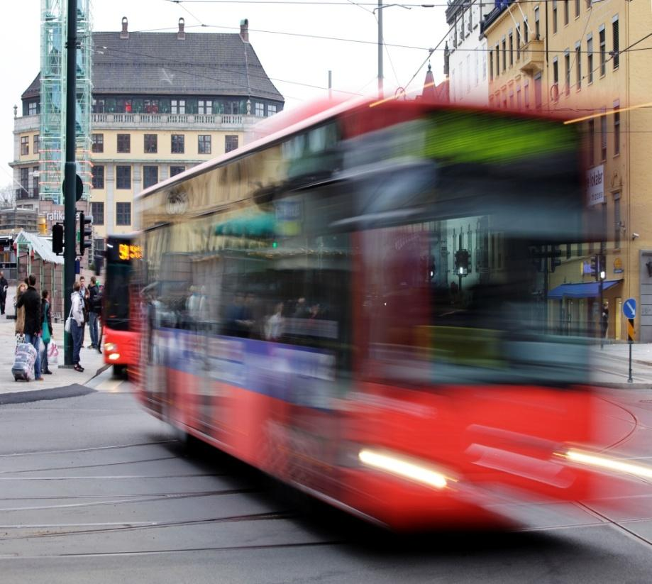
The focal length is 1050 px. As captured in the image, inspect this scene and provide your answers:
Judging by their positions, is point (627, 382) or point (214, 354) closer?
point (214, 354)

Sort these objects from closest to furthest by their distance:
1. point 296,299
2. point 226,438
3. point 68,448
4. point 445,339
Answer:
1. point 445,339
2. point 296,299
3. point 226,438
4. point 68,448

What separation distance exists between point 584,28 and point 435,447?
138ft

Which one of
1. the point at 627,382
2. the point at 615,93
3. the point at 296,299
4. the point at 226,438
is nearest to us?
the point at 296,299

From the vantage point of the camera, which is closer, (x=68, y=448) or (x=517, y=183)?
(x=517, y=183)

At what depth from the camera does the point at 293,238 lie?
22.3 ft

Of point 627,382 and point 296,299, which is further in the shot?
point 627,382

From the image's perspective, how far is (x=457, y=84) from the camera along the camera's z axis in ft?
20.6

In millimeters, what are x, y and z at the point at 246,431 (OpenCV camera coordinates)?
(-586, 1031, 7746)

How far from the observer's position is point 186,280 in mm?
9297

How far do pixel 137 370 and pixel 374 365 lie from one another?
6.05 m

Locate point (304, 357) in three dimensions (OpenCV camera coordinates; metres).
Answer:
(-0.14, 0.41, 6.65)

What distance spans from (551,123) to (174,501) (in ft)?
13.0

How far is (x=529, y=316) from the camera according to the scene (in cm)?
605

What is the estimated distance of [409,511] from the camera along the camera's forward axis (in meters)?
5.72

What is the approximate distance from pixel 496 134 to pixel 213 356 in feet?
11.0

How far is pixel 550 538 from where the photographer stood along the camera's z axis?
6695 mm

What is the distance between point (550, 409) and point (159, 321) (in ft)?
16.9

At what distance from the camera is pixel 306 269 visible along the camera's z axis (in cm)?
660

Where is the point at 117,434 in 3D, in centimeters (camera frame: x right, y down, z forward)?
(-239, 164, 1205)

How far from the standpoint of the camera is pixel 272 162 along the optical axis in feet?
24.2

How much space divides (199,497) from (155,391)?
2.58 m

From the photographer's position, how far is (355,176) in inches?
237
